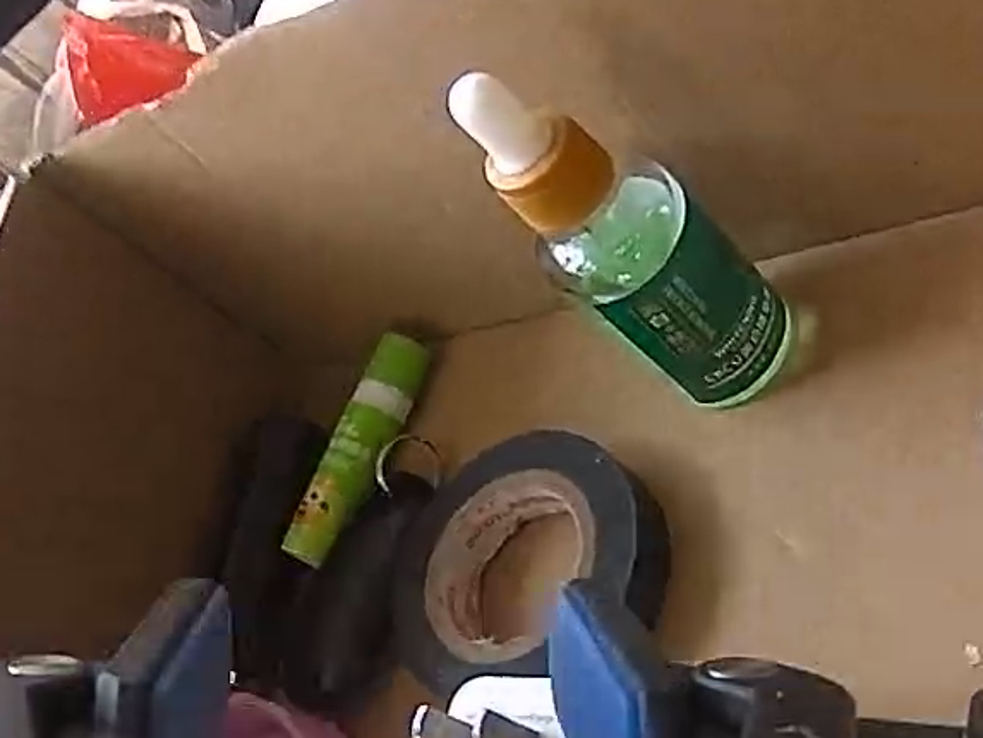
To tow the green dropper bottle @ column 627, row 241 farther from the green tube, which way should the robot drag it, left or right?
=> Right
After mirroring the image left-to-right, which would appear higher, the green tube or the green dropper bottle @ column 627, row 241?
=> The green dropper bottle
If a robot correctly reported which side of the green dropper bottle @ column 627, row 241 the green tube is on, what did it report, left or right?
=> Left
